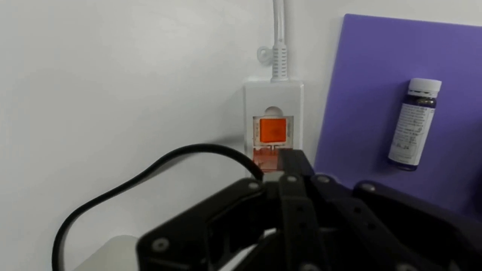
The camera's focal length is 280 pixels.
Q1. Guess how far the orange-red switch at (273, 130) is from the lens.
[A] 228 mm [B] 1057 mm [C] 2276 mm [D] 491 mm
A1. [A] 228 mm

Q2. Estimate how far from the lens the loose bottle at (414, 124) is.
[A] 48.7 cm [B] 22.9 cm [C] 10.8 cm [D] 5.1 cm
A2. [B] 22.9 cm

